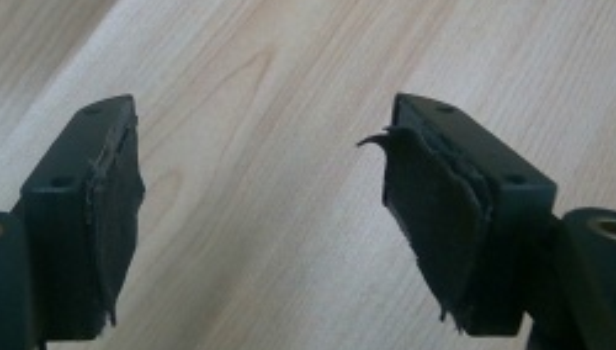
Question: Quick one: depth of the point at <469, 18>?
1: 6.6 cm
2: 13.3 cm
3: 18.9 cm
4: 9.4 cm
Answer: 3: 18.9 cm

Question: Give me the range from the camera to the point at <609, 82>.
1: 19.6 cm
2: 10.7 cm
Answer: 1: 19.6 cm

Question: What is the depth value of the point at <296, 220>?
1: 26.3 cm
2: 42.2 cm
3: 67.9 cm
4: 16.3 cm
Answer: 4: 16.3 cm

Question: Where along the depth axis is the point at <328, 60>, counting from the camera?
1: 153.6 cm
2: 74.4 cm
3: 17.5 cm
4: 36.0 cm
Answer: 3: 17.5 cm

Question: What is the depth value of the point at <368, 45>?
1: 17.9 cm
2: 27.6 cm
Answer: 1: 17.9 cm

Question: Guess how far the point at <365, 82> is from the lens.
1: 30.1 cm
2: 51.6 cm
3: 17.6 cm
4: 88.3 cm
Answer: 3: 17.6 cm

